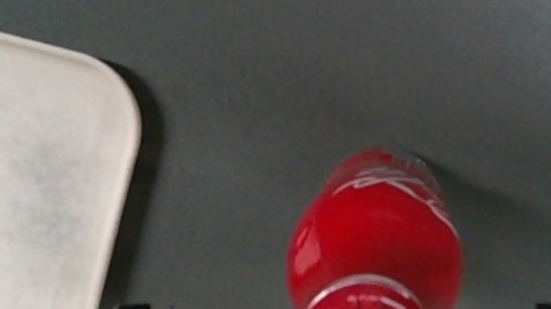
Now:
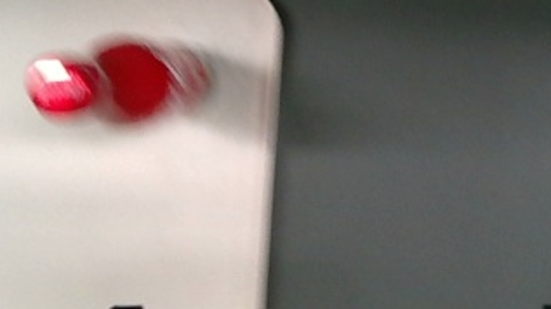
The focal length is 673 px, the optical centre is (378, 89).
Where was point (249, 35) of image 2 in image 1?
[101, 141]
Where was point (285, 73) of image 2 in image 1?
[147, 209]
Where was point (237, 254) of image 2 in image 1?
out of view
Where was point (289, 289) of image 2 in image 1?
out of view
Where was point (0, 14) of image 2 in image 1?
out of view
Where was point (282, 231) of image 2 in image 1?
out of view
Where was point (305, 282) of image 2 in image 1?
out of view
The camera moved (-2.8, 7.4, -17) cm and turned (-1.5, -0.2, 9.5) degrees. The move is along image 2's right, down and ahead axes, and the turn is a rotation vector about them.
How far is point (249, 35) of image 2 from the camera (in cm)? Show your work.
Same point in image 1: (101, 141)
Lens distortion: small
With the camera's turn undone = (101, 141) rotated by (1.5, 0.2, -9.5) degrees = (115, 168)
Parallax in x = 115 − 249 = -134 px
Pixels from centre = 115 − 378 = -263 px
Depth = (focal length × move right − pixels from centre × move ahead) ÷ parallax = (673 × (-2.8) − (-263) × (-17)) ÷ (-134) = (-1884.4 − 4471) ÷ (-134) = -6355.4 ÷ (-134) = 47.4 cm
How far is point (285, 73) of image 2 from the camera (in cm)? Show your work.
Same point in image 1: (147, 209)
Lens distortion: small
With the camera's turn undone = (147, 209) rotated by (1.5, 0.2, -9.5) degrees = (172, 227)
Parallax in y = 227 − 73 = 154 px
Pixels from centre = 227 − 89 = 138 px
Depth = (focal length × move down − pixels from centre × move ahead) ÷ parallax = (673 × 7.4 − 138 × (-17)) ÷ 154 = (4980.2 − (-2346)) ÷ 154 = 7326.2 ÷ 154 = 47.6 cm
